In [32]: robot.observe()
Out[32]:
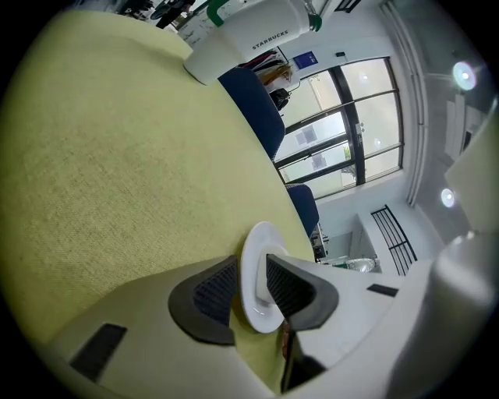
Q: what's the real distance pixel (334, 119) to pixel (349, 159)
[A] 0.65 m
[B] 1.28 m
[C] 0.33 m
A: [B] 1.28 m
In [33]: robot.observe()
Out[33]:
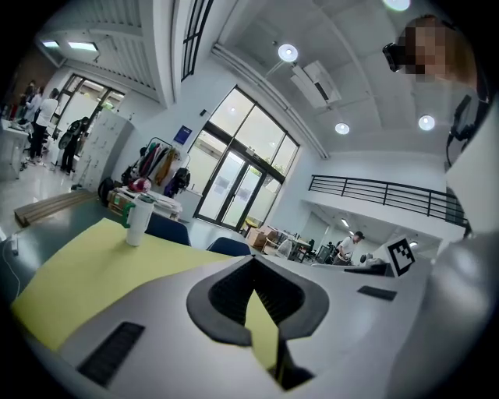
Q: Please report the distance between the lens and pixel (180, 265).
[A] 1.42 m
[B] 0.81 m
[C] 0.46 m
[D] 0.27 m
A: [C] 0.46 m
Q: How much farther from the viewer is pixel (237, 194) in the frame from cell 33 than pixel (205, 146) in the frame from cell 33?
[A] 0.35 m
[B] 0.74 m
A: [B] 0.74 m
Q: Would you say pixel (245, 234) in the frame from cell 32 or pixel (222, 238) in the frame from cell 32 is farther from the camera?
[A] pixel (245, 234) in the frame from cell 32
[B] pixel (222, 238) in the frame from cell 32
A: [A] pixel (245, 234) in the frame from cell 32
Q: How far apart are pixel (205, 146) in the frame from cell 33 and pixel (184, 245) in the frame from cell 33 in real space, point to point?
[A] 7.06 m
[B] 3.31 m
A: [B] 3.31 m
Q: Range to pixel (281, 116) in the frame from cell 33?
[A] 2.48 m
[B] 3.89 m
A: [B] 3.89 m
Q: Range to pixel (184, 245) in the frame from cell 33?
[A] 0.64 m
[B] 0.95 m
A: [A] 0.64 m
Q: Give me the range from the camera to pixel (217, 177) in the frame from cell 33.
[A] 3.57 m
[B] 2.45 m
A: [A] 3.57 m
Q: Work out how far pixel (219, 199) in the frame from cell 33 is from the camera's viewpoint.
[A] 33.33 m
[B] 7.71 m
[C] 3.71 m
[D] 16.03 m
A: [C] 3.71 m
